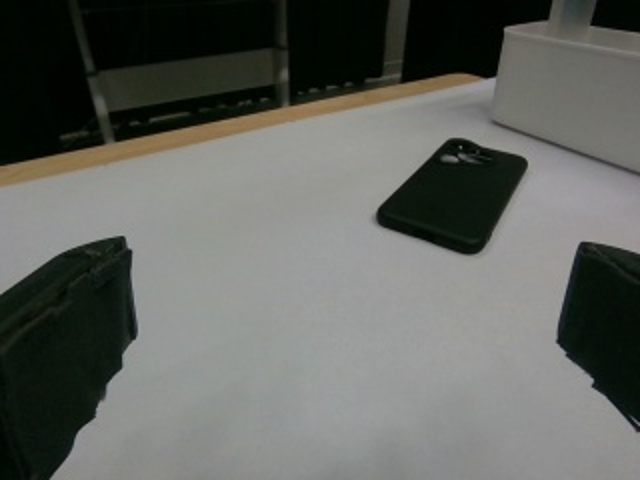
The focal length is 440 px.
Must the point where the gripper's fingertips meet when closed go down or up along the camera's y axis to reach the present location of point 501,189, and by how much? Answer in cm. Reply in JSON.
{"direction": "up", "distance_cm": 4.8}

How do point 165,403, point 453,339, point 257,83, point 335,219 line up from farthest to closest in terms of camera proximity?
point 257,83
point 335,219
point 453,339
point 165,403

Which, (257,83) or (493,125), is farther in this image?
(257,83)

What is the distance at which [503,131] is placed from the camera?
0.470 m

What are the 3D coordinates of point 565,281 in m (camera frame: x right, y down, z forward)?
(0.150, 0.025, 0.269)

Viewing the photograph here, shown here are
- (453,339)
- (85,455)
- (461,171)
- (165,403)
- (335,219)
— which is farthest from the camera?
(461,171)

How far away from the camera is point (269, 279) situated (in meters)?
0.263

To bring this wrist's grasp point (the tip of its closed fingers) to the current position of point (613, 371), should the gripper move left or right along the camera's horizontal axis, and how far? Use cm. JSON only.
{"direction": "right", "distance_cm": 4.8}

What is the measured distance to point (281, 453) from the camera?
17.5cm

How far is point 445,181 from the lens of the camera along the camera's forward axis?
0.351 meters

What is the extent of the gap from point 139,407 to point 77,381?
5.39 inches

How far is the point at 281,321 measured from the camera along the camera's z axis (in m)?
0.234

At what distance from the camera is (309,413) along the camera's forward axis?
190mm

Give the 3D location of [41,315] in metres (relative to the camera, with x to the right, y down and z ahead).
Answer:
(-0.040, 0.011, 0.061)

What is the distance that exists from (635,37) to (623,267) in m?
0.479

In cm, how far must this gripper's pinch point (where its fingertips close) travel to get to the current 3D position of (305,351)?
11.5

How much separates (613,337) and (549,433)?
0.433 feet

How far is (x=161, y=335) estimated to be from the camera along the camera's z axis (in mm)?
223

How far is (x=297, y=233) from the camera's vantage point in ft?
0.996

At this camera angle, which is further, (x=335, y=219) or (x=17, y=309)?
(x=335, y=219)

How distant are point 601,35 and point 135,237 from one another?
0.492 metres

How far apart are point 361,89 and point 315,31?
0.466m

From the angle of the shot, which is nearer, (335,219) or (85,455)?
(85,455)

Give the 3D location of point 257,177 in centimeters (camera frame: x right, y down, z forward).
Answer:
(-5.4, -5.4, 37.0)

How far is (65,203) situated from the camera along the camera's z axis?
0.328 meters

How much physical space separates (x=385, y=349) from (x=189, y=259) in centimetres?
13.6

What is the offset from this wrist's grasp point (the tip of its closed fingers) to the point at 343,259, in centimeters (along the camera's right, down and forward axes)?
(0.9, 0.5, 16.7)
